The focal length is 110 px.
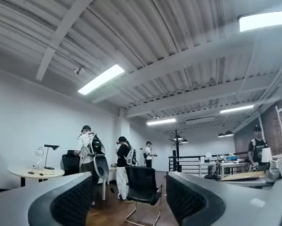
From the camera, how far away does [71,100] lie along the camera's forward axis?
252.3 centimetres

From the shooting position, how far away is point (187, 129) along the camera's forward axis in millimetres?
5208

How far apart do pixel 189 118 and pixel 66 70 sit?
5.010 meters

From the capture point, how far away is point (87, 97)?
2994mm

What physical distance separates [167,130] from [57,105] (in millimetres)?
4965

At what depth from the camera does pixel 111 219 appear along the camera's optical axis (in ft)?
3.825

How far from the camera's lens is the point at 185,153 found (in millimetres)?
4868

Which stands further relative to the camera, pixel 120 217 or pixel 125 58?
pixel 125 58

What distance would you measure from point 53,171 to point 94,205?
1.070 m

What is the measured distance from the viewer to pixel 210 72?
2310 mm

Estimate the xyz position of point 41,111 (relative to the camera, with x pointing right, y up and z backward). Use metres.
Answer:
(-2.246, 0.089, -1.826)

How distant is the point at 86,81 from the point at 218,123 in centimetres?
550.4

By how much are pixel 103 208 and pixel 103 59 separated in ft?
9.652

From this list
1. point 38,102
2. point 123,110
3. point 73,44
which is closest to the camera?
point 73,44

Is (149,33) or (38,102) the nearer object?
(149,33)

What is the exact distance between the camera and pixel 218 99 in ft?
11.544

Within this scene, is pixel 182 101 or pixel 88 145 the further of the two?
pixel 182 101

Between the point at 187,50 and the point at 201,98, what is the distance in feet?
5.143

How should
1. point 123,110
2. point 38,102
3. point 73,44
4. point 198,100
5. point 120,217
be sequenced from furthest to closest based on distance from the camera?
1. point 123,110
2. point 198,100
3. point 38,102
4. point 73,44
5. point 120,217

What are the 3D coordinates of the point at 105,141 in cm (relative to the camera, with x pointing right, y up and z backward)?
(-120.1, -94.5, -330.7)

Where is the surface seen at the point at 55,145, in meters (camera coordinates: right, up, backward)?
(-2.015, -0.733, -1.974)

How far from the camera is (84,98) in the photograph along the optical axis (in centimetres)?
287.8

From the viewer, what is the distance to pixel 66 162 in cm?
195.2
